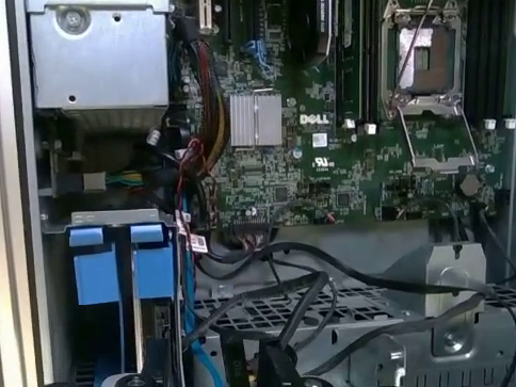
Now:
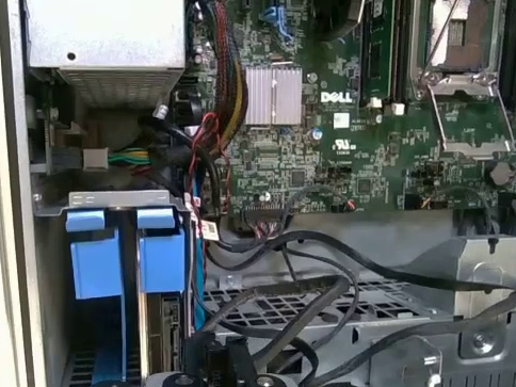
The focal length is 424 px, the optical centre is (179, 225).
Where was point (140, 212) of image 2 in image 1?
[133, 228]
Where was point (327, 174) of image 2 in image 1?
[309, 189]
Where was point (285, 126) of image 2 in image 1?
[267, 146]
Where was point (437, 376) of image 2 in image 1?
[402, 370]
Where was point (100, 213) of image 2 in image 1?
[99, 230]
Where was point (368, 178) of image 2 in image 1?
[347, 192]
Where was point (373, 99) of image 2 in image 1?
[347, 120]
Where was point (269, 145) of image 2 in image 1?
[253, 164]
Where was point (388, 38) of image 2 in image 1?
[357, 66]
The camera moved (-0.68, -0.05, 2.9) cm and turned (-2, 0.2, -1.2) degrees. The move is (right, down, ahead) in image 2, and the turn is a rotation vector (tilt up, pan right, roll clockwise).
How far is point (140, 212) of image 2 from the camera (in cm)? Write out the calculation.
In image 1: (133, 228)
Lens distortion: small
Without the rotation = (133, 228) rotated by (2, -0.2, 1.2) degrees = (132, 212)
Disparity in x = 132 - 140 = -8 px, too small to triangulate
Estimated depth: about 19.0 cm
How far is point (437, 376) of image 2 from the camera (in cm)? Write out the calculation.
In image 1: (402, 370)
Lens distortion: small
Without the rotation = (402, 370) rotated by (2, -0.2, 1.2) degrees = (395, 358)
Disparity in x = 395 - 437 = -42 px
Pixels from centre = 395 - 179 = 216 px
Depth = (focal length * move right - pixels from centre * move ahead) / disparity = (424 * (-0.68) - 216 * 2.9) / (-42) = (-288.32 - 626.4) / (-42) = -914.72 / (-42) = 21.8 cm
